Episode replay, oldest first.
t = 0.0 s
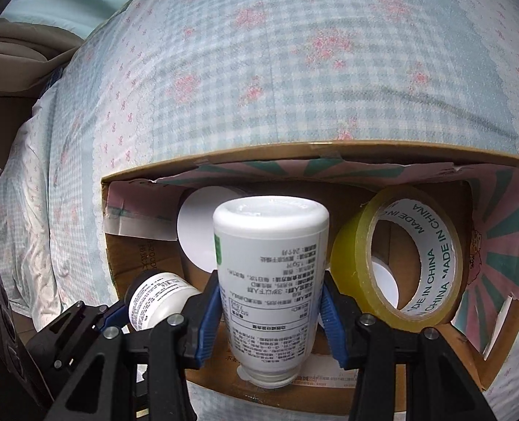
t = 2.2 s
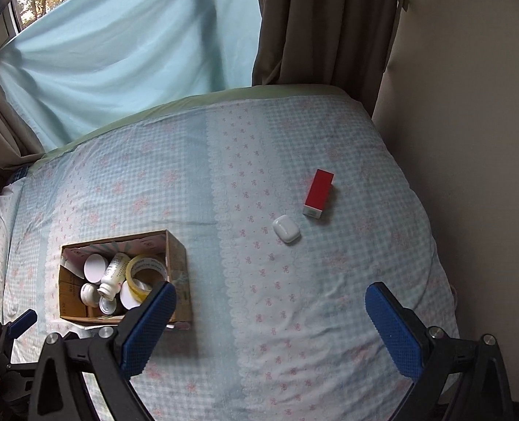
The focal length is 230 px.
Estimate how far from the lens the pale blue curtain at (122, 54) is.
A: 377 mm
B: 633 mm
B: 633 mm
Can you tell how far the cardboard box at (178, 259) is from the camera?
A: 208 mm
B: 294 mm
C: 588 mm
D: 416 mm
D: 416 mm
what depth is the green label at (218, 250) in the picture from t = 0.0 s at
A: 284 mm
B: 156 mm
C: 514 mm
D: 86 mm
D: 86 mm
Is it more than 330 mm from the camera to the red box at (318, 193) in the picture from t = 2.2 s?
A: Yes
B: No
A: Yes
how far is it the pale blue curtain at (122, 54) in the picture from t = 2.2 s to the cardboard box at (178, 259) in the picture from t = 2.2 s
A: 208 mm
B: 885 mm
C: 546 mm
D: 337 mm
B: 885 mm
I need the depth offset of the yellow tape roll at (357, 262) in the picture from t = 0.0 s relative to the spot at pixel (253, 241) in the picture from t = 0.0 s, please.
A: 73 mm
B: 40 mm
B: 40 mm
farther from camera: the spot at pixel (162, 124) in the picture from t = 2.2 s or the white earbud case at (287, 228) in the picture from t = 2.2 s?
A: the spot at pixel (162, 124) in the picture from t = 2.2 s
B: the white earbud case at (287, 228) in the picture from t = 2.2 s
A: the spot at pixel (162, 124) in the picture from t = 2.2 s
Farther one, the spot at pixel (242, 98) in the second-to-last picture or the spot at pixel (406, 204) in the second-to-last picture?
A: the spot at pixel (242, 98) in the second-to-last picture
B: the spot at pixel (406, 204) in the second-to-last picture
A: the spot at pixel (242, 98) in the second-to-last picture
